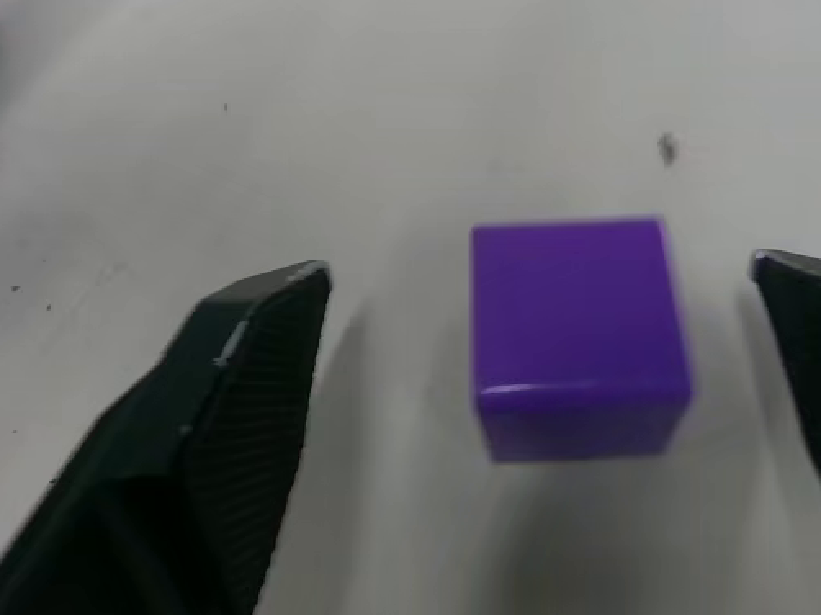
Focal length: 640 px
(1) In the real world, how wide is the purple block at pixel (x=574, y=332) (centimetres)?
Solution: 2.8 cm
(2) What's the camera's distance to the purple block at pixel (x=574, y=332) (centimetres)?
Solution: 8.6 cm
